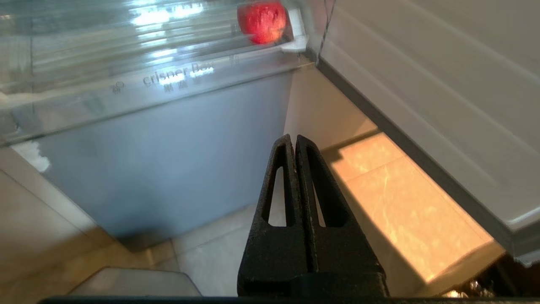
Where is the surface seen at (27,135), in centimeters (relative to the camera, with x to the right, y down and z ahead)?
(-45.1, -3.3, 49.6)

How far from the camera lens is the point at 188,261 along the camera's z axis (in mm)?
1038

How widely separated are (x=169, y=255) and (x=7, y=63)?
0.804m

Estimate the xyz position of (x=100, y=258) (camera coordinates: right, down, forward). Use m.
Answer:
(-0.647, 0.398, 1.014)

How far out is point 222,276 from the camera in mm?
1012

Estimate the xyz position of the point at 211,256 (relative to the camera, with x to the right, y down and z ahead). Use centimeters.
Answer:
(-23.2, 40.2, 105.0)

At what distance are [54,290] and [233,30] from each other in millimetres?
1064

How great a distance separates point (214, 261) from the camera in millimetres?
1041

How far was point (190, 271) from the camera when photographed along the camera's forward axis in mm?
1019

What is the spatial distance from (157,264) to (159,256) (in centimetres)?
2.8

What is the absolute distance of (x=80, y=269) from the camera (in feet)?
3.236

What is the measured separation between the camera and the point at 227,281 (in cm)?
100.4

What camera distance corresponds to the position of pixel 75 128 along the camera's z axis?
1.740 ft

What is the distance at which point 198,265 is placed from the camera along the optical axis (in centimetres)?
103.1

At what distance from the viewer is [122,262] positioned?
101.3 centimetres
